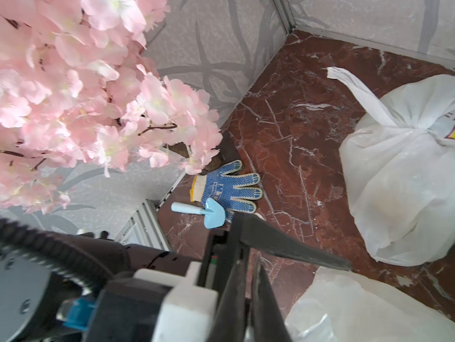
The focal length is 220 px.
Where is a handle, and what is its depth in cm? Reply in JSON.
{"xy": [183, 208], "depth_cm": 61.5}
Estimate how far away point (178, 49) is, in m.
0.579
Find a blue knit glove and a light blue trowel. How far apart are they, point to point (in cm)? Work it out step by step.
Blue knit glove: pixel (228, 189), depth ≈ 57.8 cm
Light blue trowel: pixel (213, 213), depth ≈ 56.8 cm
Gap across the image ≈ 6.9 cm
Depth gap = 57.8 − 56.8 = 1.0 cm
Distance = √(gap across the image² + depth gap²) = √(6.9² + 1.0²) = 7.0 cm
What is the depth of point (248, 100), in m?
0.676
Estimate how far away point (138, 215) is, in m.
0.726
